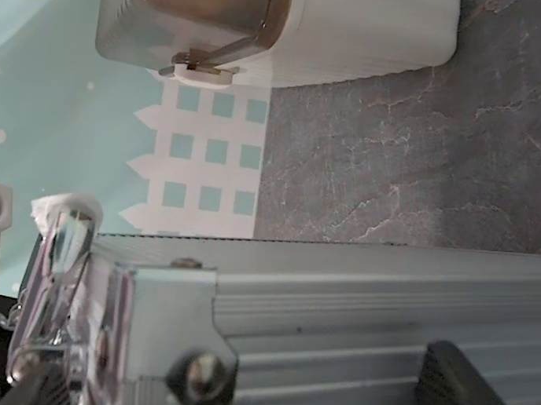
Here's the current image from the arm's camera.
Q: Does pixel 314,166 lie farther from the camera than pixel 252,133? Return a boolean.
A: false
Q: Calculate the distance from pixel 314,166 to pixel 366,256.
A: 16.5 inches
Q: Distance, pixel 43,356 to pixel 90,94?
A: 22.5 inches
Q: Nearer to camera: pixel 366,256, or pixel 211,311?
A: pixel 211,311
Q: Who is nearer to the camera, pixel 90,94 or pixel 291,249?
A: pixel 291,249
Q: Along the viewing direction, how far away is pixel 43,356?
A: 4.4 inches
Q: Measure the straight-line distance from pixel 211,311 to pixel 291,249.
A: 1.1 inches
